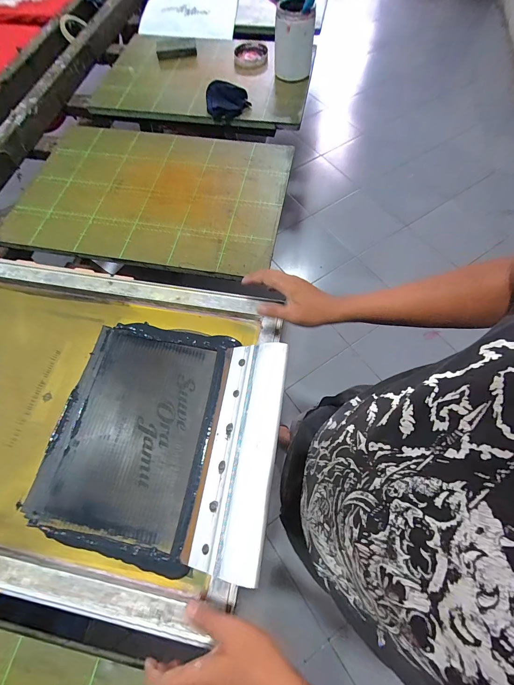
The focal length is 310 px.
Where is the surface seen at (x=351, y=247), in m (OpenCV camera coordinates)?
(0.578, -0.581, 1.872)

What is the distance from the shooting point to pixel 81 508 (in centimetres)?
42.9

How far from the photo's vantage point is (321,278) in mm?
1735

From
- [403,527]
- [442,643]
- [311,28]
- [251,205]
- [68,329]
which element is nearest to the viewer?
[442,643]

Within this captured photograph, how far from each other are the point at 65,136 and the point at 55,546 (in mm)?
919

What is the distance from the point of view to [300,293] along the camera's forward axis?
0.443m

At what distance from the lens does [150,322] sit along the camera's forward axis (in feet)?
1.808

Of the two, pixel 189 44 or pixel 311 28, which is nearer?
pixel 311 28

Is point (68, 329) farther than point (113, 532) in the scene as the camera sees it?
Yes

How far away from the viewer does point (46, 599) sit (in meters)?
0.372

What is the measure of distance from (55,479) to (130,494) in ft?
0.375

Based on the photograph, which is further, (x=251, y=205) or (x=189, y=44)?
(x=189, y=44)

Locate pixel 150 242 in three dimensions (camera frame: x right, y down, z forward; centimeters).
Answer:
(-21.9, -20.6, 63.3)

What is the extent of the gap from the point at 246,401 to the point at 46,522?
1.061 feet

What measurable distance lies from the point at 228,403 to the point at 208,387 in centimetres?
5.4

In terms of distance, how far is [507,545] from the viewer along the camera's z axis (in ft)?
0.543

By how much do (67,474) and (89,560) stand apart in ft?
0.387

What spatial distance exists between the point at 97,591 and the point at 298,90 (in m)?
1.105

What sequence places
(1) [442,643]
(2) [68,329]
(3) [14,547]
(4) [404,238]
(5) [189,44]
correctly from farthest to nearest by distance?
(4) [404,238] → (5) [189,44] → (2) [68,329] → (3) [14,547] → (1) [442,643]

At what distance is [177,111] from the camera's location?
0.826m

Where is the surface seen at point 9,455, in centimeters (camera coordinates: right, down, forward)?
(-37.1, 17.0, 45.9)

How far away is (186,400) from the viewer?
0.489 meters

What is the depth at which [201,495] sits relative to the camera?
1.363ft
